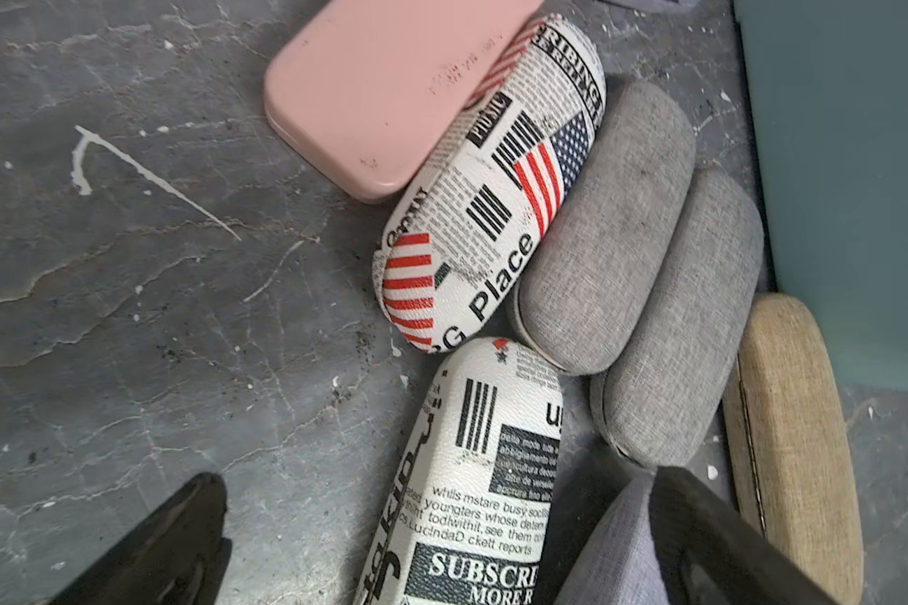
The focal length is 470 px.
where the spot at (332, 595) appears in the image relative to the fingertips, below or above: below
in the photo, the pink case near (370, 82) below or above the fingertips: above
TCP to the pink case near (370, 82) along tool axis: 0.139 m
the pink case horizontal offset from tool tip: 0.029 m to the left
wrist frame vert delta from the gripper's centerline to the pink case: 0.055 m up
